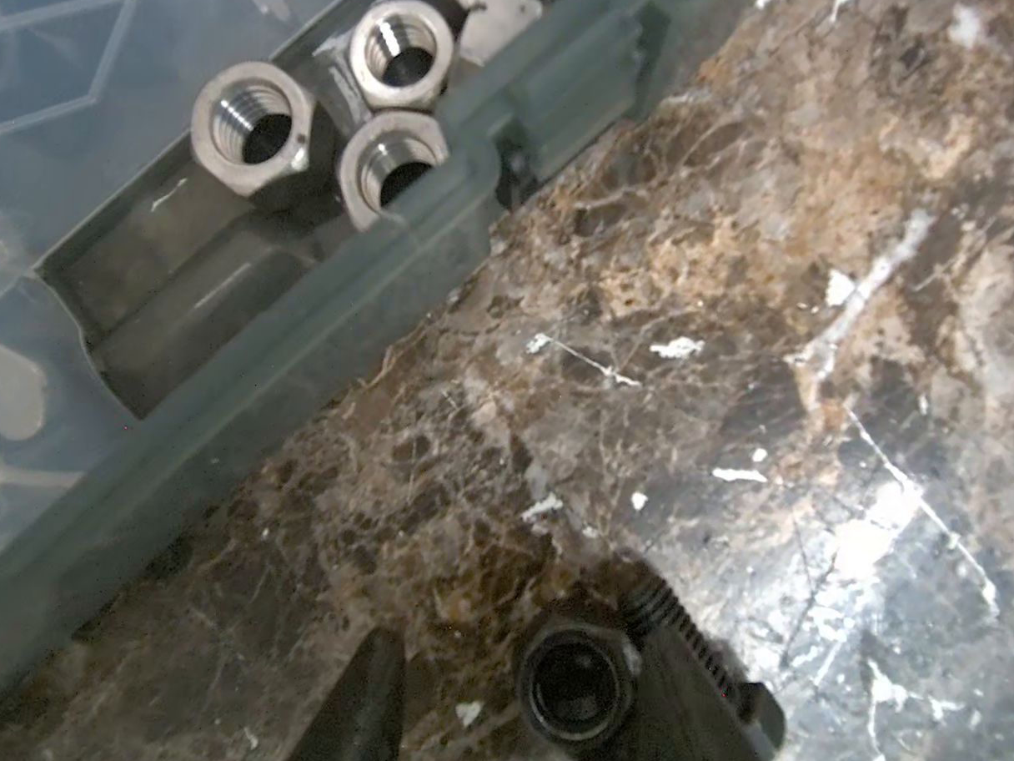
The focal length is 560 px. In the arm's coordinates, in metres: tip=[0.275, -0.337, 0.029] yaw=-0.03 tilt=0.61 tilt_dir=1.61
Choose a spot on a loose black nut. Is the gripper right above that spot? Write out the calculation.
Loose black nut: pixel (574, 687)
Where the gripper would land: (520, 646)
Error right in the image ≈ 0.009 m
Error up in the image ≈ -0.007 m
Image right, in the arm's axes = (cos(yaw), sin(yaw)) = (cos(-0.03), sin(-0.03)) = (1.000, -0.030)
Image up, in the arm's axes = (-sin(yaw), cos(yaw)) = (0.030, 1.000)
Move = error right · image right + error up · image up = 0.009 · (1.000, -0.030) + (-0.007) · (0.030, 1.000) = (0.009, -0.007) m
Goal = tip + move = (0.275, -0.337) + (0.009, -0.007) = (0.284, -0.344) m
Length of the move = √(0.009² + (-0.007)²) = 0.011 m
Lined up (within 0.02 m)? 0.011 < 0.02, so yes
